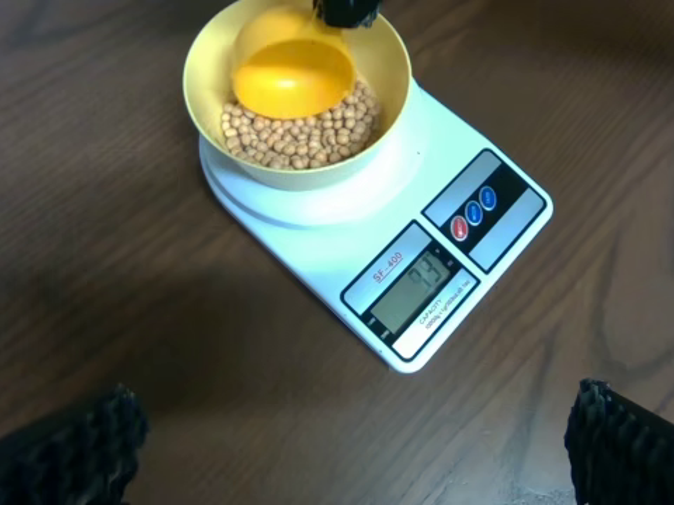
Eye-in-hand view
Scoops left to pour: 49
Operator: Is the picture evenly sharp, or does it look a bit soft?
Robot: A bit soft
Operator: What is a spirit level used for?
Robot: It is used to check whether a surface is perfectly horizontal or vertical.
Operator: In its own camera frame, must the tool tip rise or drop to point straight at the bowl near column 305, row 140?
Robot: Looks like up.
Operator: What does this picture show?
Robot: A yellow bowl of chickpea-like pieces sits on a white digital kitchen scale on a dark wooden surface, with a yellow-orange scoop held over the bowl.
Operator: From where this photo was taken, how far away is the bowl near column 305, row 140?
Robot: Roughly 0.262m.
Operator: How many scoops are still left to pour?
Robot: 49 scoops
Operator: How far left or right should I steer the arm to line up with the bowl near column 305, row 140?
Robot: Around 0.031m to the left.
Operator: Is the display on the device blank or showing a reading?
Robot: Showing a reading
